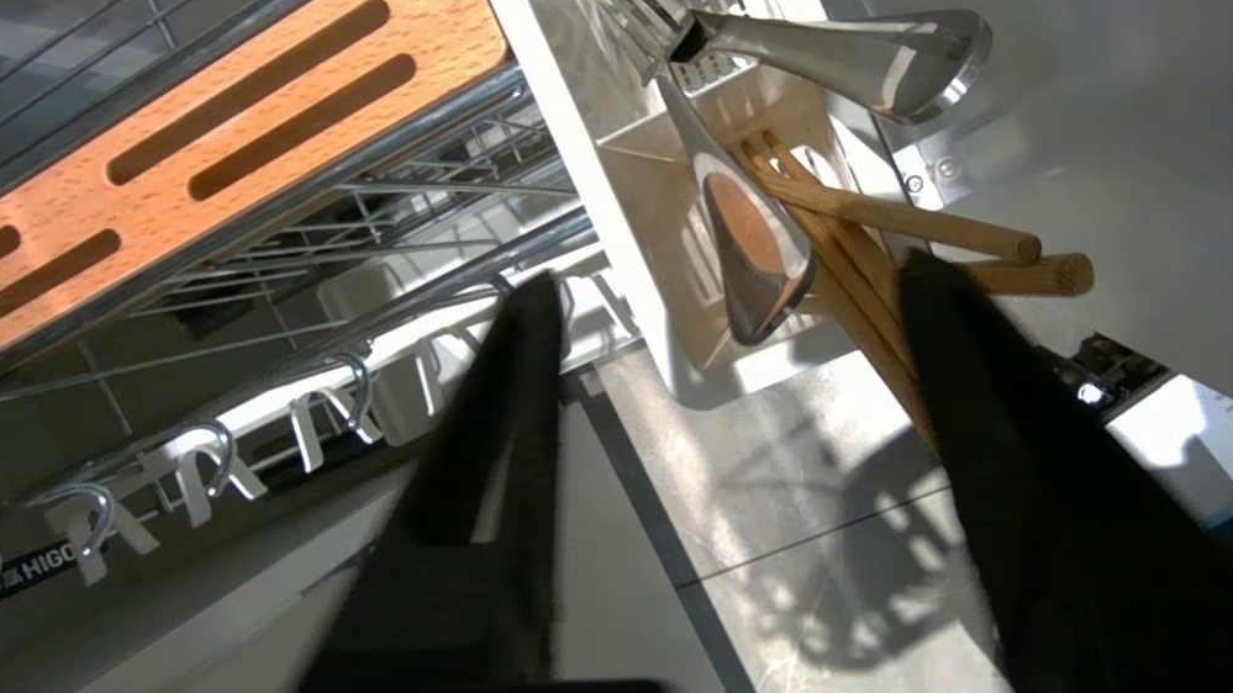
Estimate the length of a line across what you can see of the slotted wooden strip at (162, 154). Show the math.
Physical size ≈ 4.4 cm
Edges: (137, 111), (208, 233)
Size in the image = √((208 - 137)² + (233 - 111)²) = 141 px
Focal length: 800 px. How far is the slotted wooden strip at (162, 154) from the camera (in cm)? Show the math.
Depth = focal length × physical size / size in the image = 800 × 4.4 / 141 = 25.0 cm
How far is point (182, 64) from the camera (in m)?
0.260
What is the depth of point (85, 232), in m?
0.270
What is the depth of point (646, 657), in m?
0.685
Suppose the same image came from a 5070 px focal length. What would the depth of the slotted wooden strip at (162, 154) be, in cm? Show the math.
Depth = focal length × physical size / size in the image = 5070 × 4.4 / 141 = 158.2 cm
